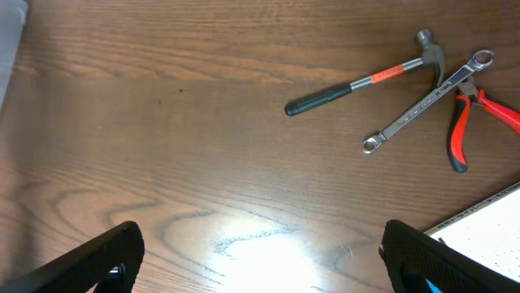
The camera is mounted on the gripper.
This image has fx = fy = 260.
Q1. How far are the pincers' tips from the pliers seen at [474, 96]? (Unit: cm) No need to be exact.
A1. 30 cm

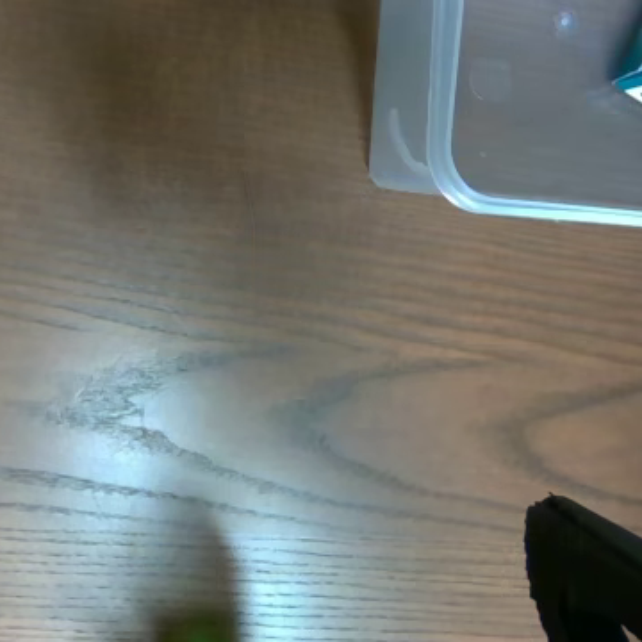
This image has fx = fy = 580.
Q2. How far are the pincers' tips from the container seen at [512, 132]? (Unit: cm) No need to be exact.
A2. 25 cm

